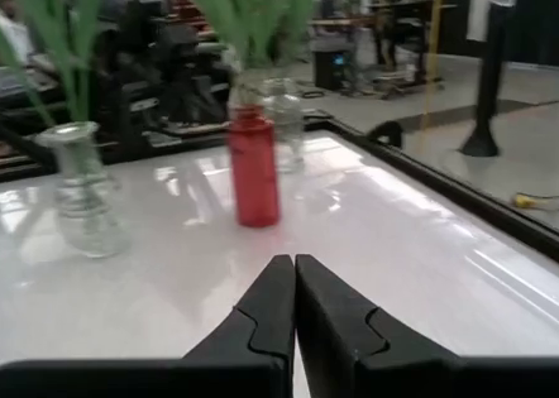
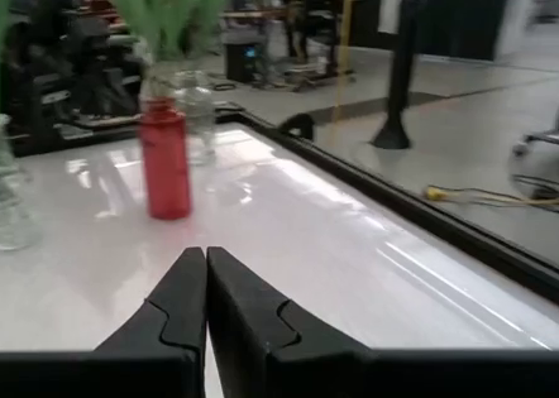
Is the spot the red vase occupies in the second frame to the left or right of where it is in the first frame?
left

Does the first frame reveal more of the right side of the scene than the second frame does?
no

